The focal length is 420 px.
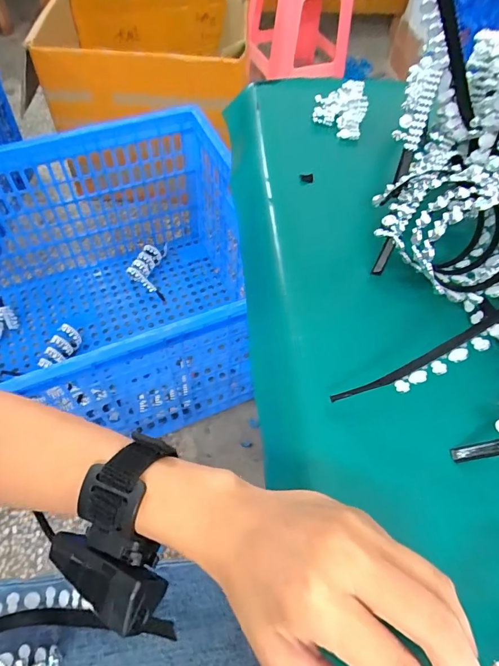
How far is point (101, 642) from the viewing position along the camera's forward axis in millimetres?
277

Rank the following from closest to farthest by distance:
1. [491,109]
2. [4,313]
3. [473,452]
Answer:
1. [473,452]
2. [491,109]
3. [4,313]

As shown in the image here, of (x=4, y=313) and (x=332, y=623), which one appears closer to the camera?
(x=332, y=623)

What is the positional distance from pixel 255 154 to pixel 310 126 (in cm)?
8.4

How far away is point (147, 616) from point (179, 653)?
0.06 meters

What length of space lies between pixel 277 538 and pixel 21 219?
3.692 ft

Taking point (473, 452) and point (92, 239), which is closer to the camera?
point (473, 452)

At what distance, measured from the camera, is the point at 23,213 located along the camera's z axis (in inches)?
41.68

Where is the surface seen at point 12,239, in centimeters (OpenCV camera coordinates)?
(-61.7, -24.4, 110.2)

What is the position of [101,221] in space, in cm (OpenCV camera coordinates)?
(-42.3, -31.9, 120.9)

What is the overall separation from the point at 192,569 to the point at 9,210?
3.349ft

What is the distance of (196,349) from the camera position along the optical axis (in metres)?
0.77

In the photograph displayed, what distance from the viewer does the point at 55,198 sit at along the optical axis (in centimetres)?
106.7

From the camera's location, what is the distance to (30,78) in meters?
1.17

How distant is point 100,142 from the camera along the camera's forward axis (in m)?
1.01

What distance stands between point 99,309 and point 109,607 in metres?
1.05

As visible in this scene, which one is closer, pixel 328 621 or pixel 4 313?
pixel 328 621

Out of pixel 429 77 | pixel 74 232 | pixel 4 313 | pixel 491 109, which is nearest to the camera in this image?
pixel 491 109

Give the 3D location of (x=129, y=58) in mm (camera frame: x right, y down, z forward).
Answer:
(-322, -734, 1135)

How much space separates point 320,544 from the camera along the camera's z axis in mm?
172

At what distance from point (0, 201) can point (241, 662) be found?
1.09m

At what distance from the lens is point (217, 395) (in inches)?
39.39

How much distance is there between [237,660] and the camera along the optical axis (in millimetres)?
265
